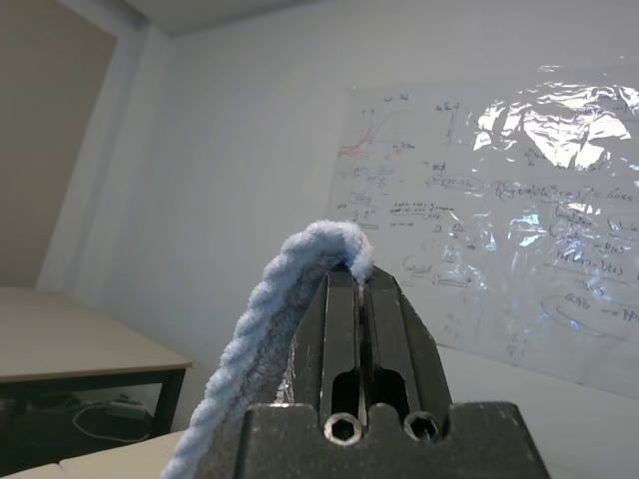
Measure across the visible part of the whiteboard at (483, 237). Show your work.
Physical size ≈ 93.2 cm
Edge pixels: (483, 83), (483, 354)
Size in pixels = 354 - 83 = 271 px
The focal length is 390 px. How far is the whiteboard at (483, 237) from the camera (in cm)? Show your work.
Distance from the camera = focal length · physical size / size in pixels = 390 · 93.2 / 271 = 134.1 cm
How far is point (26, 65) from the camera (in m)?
2.02
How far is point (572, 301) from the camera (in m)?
1.11
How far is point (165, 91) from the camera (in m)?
2.39
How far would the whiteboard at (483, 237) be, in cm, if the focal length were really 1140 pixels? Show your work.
Distance from the camera = focal length · physical size / size in pixels = 1140 · 93.2 / 271 = 392.1 cm
